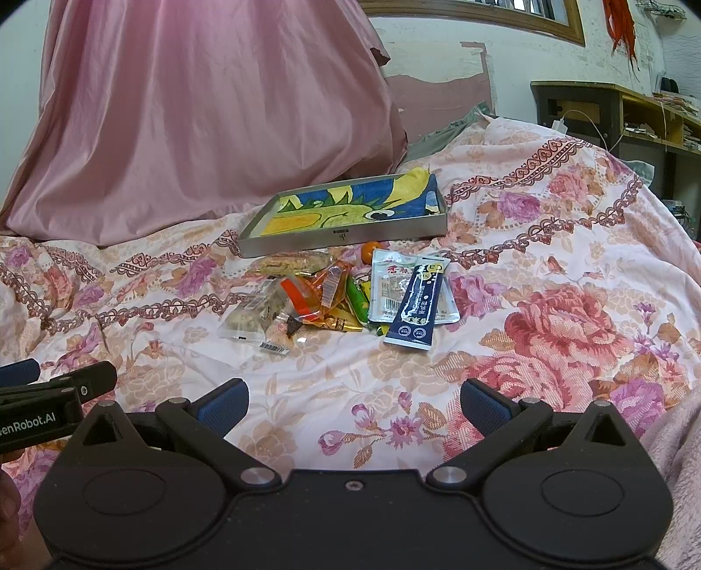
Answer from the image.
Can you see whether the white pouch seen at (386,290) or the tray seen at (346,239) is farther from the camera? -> the tray
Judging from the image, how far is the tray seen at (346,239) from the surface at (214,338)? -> 25.5 centimeters
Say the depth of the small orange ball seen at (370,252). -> 46.3 centimeters
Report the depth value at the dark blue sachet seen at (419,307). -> 34.1 centimeters
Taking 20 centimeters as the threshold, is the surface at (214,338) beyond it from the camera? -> yes
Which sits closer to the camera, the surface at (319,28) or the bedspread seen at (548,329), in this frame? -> the bedspread seen at (548,329)
